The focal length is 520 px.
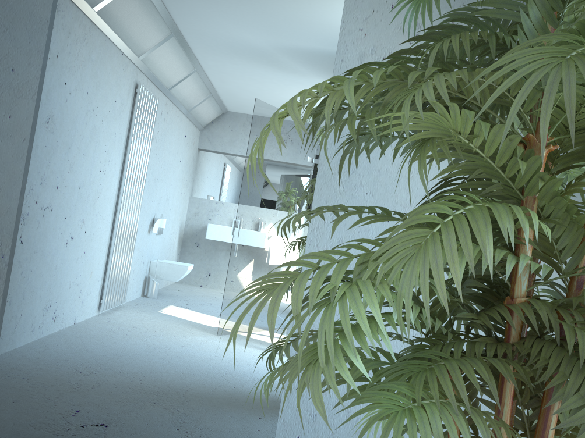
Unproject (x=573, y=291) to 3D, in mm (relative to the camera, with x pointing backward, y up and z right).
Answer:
(-814, -114, 441)

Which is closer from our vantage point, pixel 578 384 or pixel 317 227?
pixel 578 384

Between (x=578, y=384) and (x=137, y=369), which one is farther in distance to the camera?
(x=137, y=369)

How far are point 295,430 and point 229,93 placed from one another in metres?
1.29

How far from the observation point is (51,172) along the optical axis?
1968mm

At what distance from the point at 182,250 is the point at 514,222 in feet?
4.45

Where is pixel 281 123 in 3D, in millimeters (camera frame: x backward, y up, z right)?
(-796, 148, -18)

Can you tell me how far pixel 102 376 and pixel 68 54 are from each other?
4.05ft

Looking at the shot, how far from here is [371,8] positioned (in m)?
1.95

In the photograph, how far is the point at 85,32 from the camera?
1.98 meters

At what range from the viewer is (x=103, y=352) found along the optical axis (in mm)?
1950

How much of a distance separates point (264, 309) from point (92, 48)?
119cm

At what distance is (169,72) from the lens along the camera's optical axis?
77.6 inches

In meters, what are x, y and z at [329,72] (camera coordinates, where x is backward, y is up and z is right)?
(-1.96, 0.56, 0.14)

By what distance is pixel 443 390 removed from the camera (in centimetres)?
76

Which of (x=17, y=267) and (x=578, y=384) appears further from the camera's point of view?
(x=17, y=267)

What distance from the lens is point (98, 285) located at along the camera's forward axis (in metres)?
1.96

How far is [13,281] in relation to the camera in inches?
77.2

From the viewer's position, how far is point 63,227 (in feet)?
6.44

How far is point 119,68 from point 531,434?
180cm

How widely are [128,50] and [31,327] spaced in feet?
3.66
